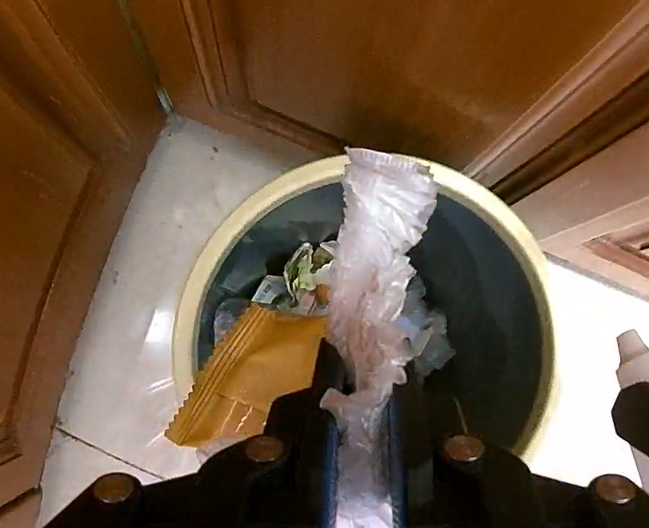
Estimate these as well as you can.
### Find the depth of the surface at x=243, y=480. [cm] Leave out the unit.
7.4

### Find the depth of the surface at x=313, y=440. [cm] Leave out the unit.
8.8

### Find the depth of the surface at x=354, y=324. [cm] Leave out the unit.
12.5

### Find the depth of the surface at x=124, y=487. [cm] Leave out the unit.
7.3

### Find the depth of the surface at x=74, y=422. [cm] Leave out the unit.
51.8

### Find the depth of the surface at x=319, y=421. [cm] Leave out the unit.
9.4

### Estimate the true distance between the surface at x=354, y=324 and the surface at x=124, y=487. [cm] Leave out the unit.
7.0

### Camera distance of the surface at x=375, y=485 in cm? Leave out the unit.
9.8

